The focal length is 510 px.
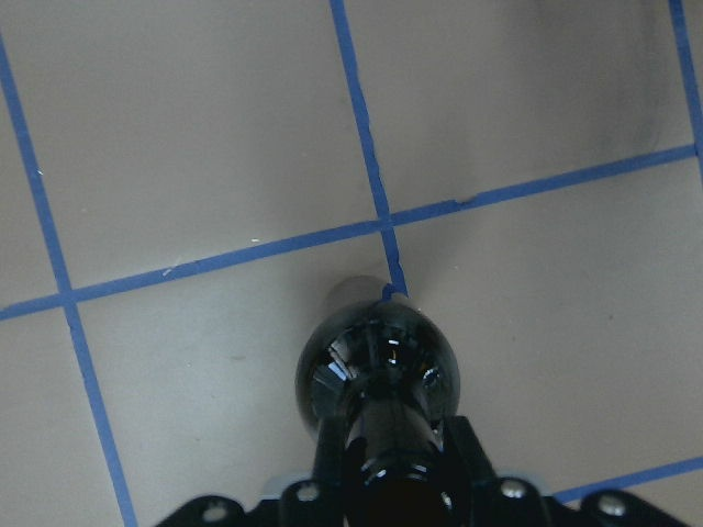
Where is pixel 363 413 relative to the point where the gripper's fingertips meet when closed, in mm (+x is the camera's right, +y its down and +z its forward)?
(-10, -9, 7)

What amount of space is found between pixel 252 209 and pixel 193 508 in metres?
0.28

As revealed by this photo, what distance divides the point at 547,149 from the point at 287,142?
7.55 inches

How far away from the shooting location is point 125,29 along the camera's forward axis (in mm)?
360

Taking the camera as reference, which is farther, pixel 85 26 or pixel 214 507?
pixel 85 26

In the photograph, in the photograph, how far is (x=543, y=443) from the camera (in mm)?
393

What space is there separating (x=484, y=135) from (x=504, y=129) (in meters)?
0.01

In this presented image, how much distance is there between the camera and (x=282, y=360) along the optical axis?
38.2cm

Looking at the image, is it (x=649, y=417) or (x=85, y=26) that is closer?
(x=85, y=26)

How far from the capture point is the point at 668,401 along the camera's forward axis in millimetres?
394

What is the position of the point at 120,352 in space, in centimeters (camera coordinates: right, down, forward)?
(-17.6, 6.7, 37.8)

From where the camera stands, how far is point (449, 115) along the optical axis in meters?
0.37

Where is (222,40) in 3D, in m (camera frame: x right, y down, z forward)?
(-0.096, -0.159, 0.362)

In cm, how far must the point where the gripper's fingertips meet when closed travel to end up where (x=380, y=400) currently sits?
1.7

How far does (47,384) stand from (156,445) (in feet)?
0.30

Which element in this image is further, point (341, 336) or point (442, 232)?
point (442, 232)

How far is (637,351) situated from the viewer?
0.39 m

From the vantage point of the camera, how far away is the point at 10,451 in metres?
0.38

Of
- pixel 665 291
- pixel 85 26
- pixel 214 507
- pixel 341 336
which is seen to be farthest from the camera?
pixel 665 291

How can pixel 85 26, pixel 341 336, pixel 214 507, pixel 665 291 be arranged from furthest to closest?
1. pixel 665 291
2. pixel 85 26
3. pixel 341 336
4. pixel 214 507

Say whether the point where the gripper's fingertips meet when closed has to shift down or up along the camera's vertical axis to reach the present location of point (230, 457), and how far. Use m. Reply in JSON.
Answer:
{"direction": "down", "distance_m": 0.090}

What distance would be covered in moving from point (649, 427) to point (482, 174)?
0.780 ft

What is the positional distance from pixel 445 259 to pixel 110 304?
9.86 inches

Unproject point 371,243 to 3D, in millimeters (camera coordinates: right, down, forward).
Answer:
(11, -14, 377)

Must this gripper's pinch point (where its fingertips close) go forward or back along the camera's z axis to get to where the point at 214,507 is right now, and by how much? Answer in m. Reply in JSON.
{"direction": "back", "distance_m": 0.055}

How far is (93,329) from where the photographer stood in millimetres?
376

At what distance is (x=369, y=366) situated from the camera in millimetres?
200
